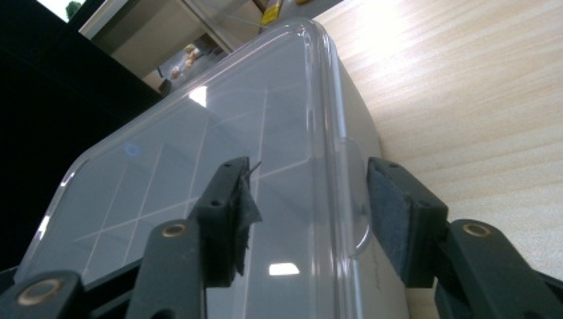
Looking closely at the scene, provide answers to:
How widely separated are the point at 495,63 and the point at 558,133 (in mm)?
59

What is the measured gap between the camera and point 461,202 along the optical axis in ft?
0.502

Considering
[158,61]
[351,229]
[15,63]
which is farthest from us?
[158,61]

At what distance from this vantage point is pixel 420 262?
0.073 metres

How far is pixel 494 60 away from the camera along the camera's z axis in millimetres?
179

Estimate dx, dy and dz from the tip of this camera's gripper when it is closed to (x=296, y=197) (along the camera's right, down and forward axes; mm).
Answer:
(0, 16, 57)

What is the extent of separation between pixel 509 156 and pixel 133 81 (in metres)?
1.439

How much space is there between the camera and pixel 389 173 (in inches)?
3.40

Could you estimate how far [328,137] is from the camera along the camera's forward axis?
0.334 ft

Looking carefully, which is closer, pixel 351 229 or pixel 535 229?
pixel 351 229

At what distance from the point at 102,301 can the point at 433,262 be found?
3.04 inches

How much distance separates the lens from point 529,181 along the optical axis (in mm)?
139

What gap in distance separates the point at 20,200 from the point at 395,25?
1.434 meters

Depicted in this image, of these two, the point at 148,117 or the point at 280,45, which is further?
the point at 148,117

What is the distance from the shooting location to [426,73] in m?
0.204

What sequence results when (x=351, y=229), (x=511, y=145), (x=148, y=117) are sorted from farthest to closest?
(x=148, y=117) → (x=511, y=145) → (x=351, y=229)

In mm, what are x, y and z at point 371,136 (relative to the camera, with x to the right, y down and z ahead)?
(58, -15, 185)

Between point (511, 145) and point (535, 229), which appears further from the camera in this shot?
point (511, 145)

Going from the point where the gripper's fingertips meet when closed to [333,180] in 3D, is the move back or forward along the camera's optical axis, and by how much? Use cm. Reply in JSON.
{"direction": "back", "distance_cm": 1.9}

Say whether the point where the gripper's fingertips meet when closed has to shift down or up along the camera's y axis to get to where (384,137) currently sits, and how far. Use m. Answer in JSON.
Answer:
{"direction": "up", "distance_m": 0.022}

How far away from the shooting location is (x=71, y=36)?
1.148m

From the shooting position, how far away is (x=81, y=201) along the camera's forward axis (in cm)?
29.1

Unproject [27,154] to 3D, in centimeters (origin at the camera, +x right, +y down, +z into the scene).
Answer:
(-104.2, -1.8, 117.6)

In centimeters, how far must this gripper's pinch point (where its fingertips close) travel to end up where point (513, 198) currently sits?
10.9

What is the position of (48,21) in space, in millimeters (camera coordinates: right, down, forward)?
(-900, -531, 1109)

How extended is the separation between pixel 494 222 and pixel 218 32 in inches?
58.40

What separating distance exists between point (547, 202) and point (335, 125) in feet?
0.363
